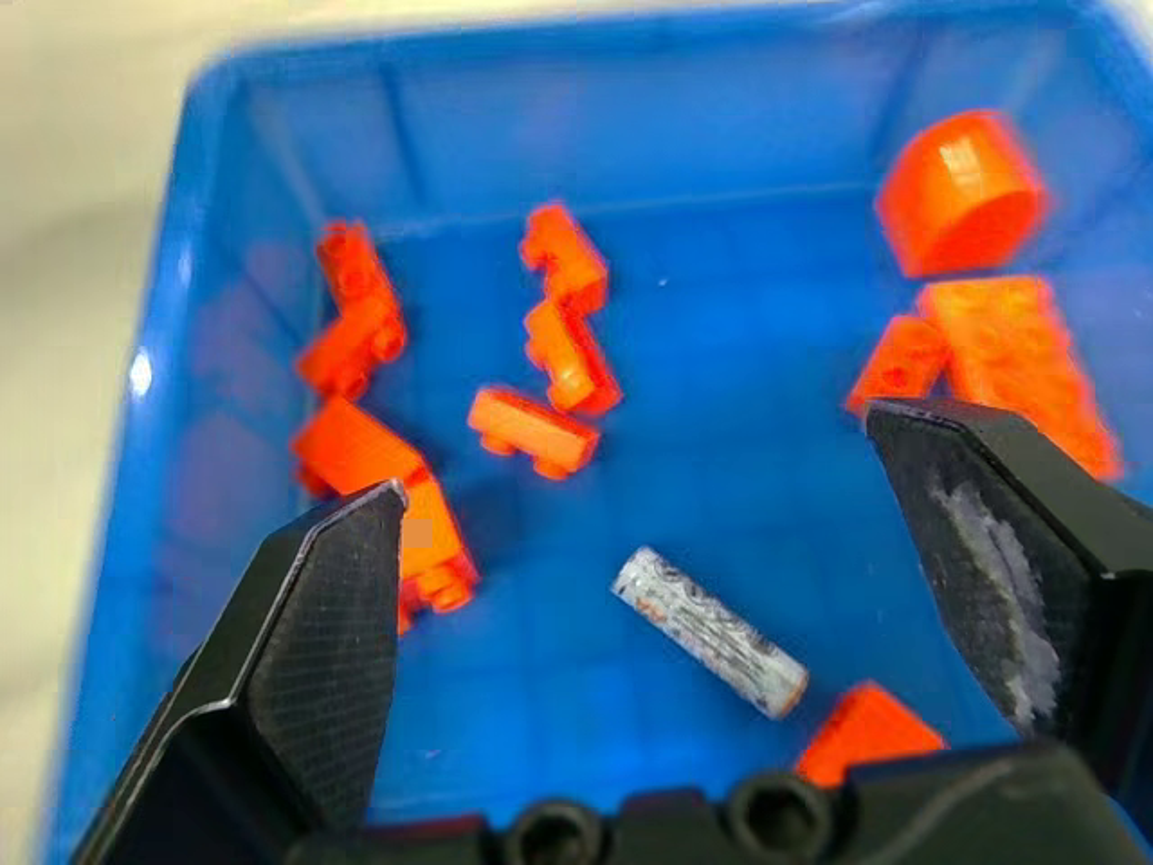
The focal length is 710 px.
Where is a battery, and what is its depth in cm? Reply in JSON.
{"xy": [658, 590], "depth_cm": 17.2}
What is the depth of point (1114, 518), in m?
0.063
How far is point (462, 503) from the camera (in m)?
0.185
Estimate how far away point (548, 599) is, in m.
0.174
